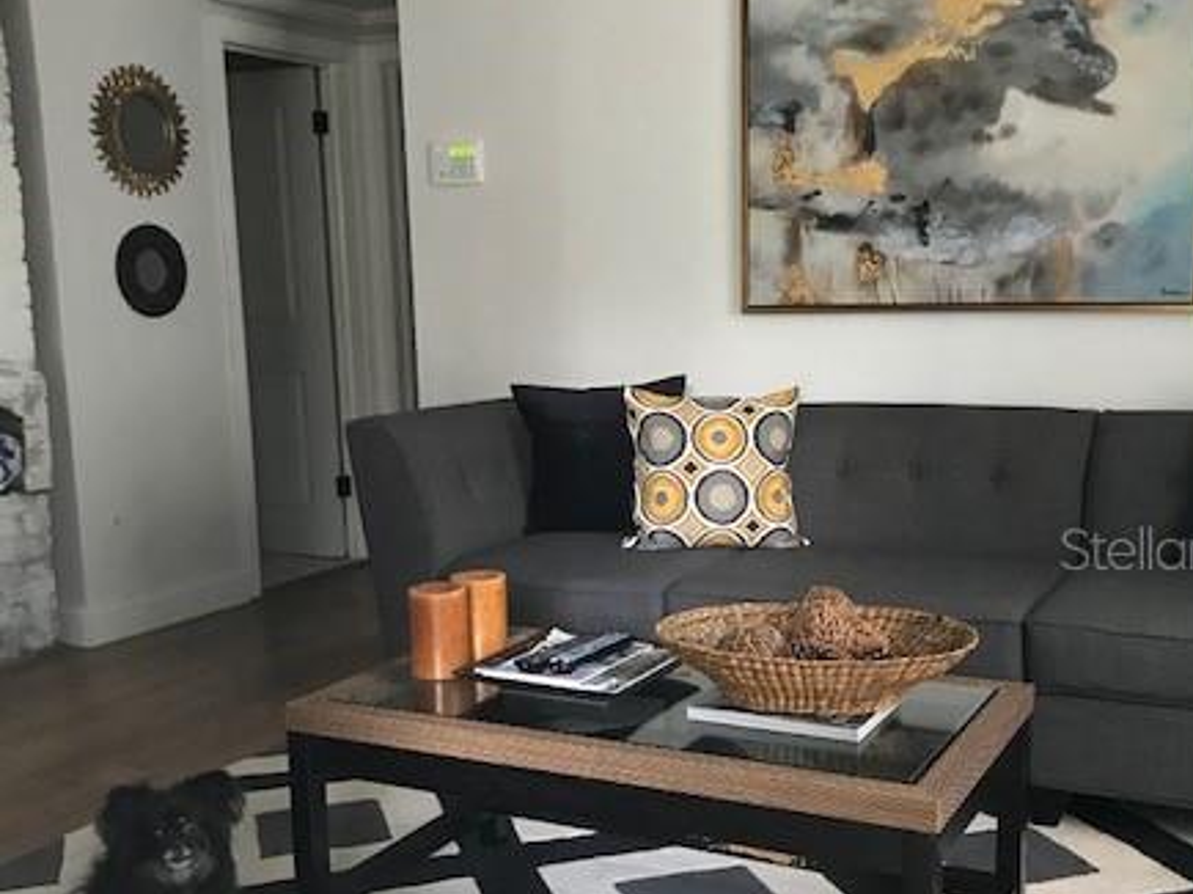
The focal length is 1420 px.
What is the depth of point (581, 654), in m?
2.37
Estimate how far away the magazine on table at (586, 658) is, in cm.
233.4
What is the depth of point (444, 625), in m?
2.32
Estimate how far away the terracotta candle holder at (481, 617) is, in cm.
239.8
